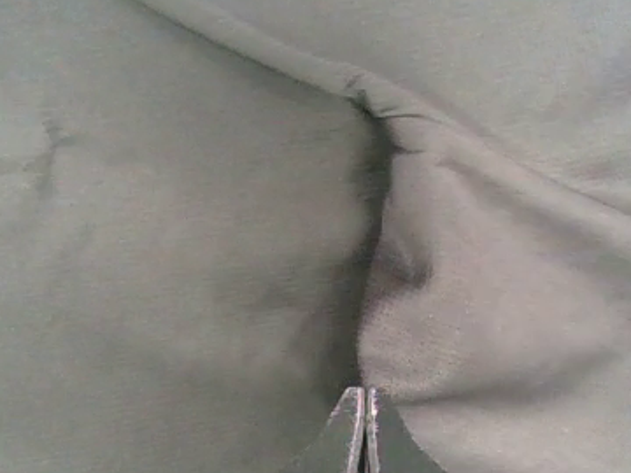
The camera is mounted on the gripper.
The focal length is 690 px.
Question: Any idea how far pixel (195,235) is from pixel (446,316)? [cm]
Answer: 6.8 centimetres

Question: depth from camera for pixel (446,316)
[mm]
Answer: 181 millimetres

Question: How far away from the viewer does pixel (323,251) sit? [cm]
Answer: 17.9 centimetres

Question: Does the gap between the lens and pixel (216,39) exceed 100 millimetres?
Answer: yes

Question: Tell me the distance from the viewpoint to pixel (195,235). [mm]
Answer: 176 millimetres

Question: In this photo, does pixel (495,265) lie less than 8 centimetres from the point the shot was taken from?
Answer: no

